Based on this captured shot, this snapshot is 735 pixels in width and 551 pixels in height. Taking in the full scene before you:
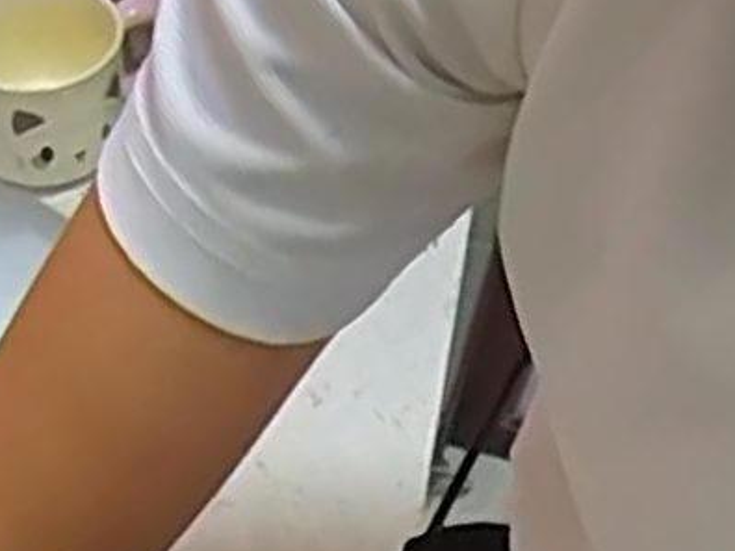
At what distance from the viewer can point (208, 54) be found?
248 millimetres

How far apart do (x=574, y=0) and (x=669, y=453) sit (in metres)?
0.09

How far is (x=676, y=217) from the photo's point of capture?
212 mm

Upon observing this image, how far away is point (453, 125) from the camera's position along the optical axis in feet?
0.80

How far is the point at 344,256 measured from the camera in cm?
26.3

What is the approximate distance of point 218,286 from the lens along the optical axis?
26.7 cm

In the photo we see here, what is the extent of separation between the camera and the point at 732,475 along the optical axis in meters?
0.23

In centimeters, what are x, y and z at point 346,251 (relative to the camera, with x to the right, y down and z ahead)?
(-0.5, -0.5, 26.2)

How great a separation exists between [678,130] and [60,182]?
0.54 meters

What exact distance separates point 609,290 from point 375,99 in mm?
53

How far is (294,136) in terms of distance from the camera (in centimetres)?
24.5

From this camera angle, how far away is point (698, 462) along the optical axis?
23.6cm

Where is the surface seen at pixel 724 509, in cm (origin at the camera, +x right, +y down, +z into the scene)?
(6.1, 4.1, 23.5)

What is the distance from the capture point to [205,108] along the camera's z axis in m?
0.25

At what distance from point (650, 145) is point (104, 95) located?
1.657ft

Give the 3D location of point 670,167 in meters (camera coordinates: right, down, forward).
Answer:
(0.046, -0.017, 0.208)
